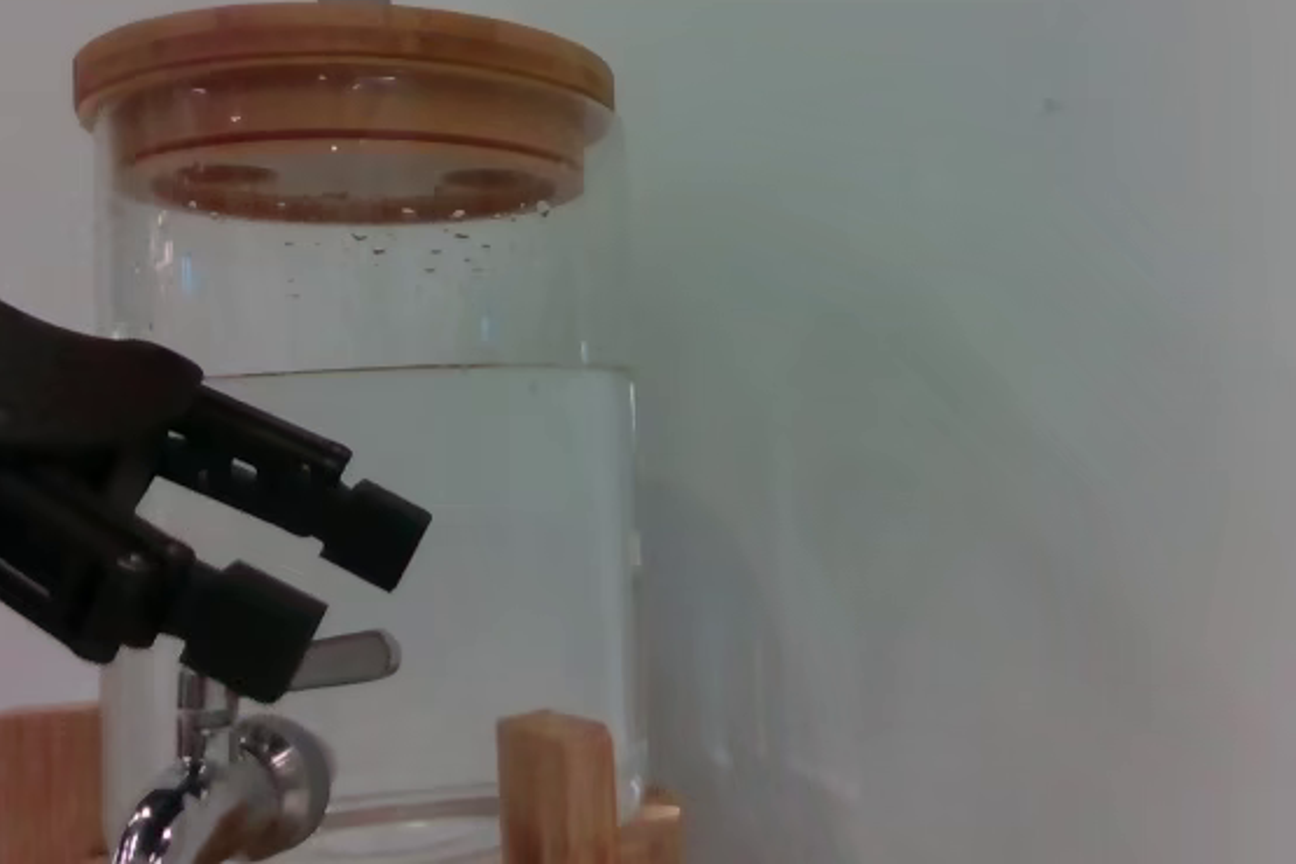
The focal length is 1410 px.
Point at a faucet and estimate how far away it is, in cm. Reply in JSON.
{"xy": [248, 806], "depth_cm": 32.5}
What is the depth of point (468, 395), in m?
0.367
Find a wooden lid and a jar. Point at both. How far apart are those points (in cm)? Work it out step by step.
Wooden lid: at (169, 47), depth: about 36.0 cm
Jar: at (363, 199), depth: about 36.6 cm
Gap across the image: about 6.0 cm
Depth gap = 36.6 - 36.0 = 0.6 cm
Total distance = sqrt(gap across the image^2 + depth gap^2) = sqrt(6.0^2 + 0.6^2) = 6.0 cm
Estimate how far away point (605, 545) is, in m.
0.388
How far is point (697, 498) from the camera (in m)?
0.519
